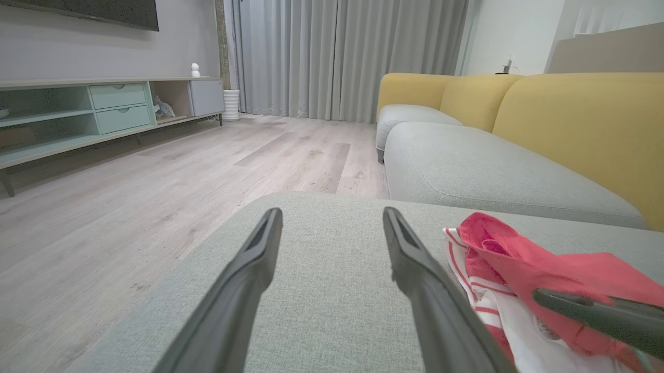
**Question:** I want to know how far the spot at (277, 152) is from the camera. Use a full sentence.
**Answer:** The estimated depth of the spot at (277, 152) from the camera is 198 cm.

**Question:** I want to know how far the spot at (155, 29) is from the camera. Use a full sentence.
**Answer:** The estimated depth of the spot at (155, 29) from the camera is 203 cm.

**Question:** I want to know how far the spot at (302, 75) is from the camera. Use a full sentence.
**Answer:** The estimated depth of the spot at (302, 75) from the camera is 345 cm.

